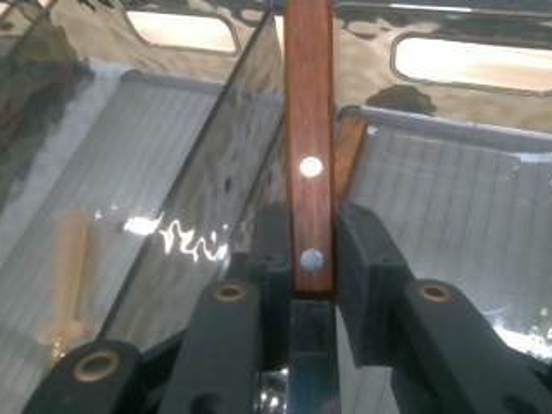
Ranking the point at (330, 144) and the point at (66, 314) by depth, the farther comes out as the point at (66, 314).
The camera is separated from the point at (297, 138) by 0.091 meters.
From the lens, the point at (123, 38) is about 0.281 meters away.
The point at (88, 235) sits 0.241 meters from the camera.
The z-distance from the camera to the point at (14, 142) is 0.244 meters.
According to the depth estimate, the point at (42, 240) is 0.256 meters from the camera.
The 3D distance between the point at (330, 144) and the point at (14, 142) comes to 0.241 meters.
